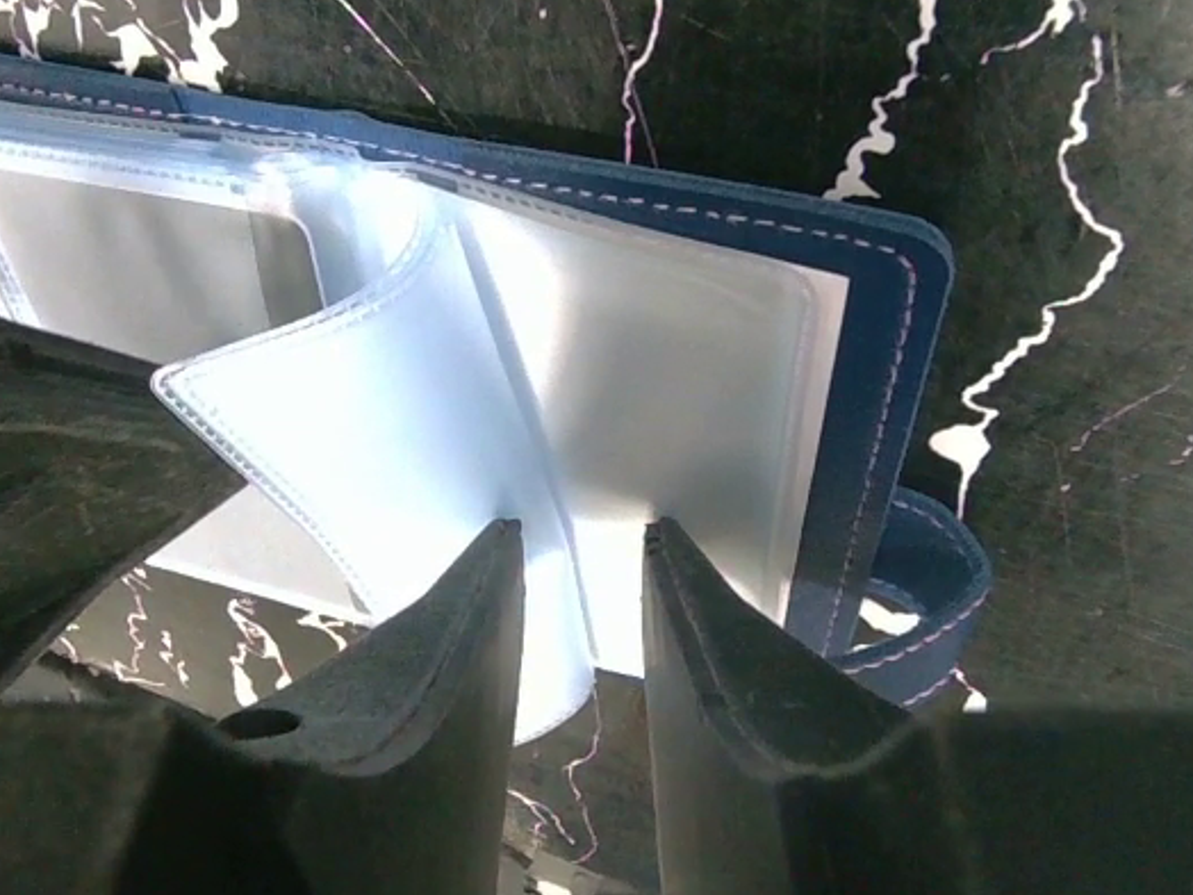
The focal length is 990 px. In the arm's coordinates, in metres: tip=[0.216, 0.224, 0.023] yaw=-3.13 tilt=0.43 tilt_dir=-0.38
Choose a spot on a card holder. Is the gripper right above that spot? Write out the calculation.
Card holder: pixel (472, 331)
Where the gripper would land: (590, 513)
Gap right in the image ≈ -0.017 m
Gap up in the image ≈ 0.033 m
Image right, in the arm's axes = (cos(yaw), sin(yaw)) = (cos(-3.13), sin(-3.13)) = (-1.000, -0.012)
Image up, in the arm's axes = (-sin(yaw), cos(yaw)) = (0.012, -1.000)
Move = gap right × image right + gap up × image up = -0.017 × (-1.000, -0.012) + 0.033 × (0.012, -1.000) = (0.017, -0.033) m
Target = tip + move = (0.216, 0.224) + (0.017, -0.033) = (0.233, 0.191) m
Length of the move = √(0.017² + (-0.033)²) = 0.037 m
Lined up (within 0.02 m)? 0.037 ≥ 0.02, so no
